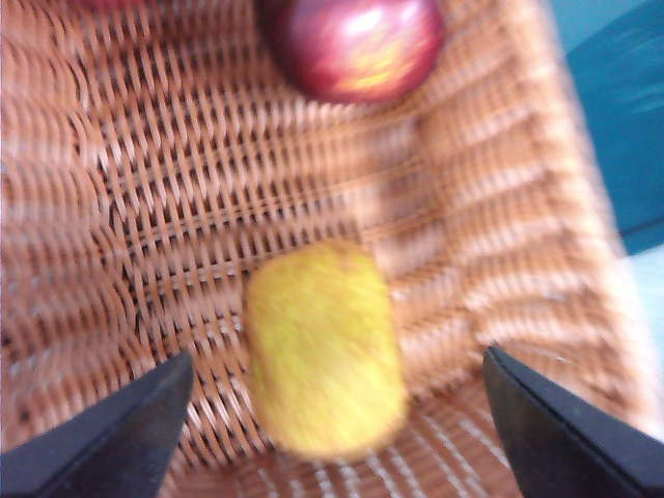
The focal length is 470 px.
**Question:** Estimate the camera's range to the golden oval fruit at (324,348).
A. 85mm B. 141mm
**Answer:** B

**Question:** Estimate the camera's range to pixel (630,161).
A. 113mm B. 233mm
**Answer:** B

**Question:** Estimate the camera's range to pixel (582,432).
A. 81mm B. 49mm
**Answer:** A

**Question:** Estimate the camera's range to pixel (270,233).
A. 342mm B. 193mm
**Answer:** B

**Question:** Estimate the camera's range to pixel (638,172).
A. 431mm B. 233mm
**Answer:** B

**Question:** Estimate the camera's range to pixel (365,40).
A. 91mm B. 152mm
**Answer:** B

